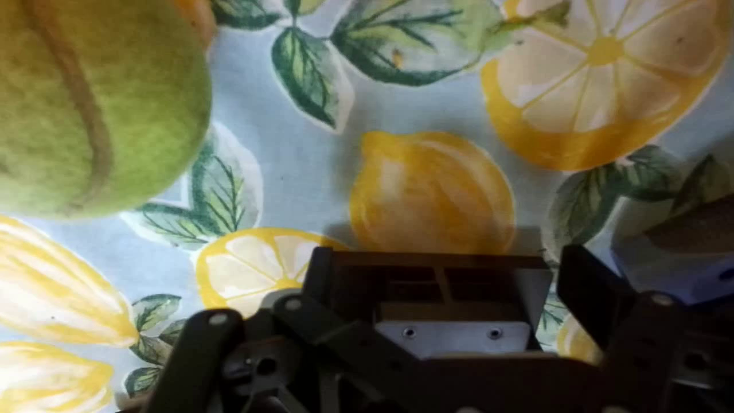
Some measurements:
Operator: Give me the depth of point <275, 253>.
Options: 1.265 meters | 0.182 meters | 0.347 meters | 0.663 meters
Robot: 0.182 meters
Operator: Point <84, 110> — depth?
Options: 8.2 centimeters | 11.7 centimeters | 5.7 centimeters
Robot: 8.2 centimeters
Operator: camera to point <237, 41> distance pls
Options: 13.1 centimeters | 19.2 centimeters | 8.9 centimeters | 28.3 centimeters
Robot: 13.1 centimeters
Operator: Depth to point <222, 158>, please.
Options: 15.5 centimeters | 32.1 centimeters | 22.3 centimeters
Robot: 15.5 centimeters
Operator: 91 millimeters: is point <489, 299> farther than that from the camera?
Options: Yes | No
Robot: Yes
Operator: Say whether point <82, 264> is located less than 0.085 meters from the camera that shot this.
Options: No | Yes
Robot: No
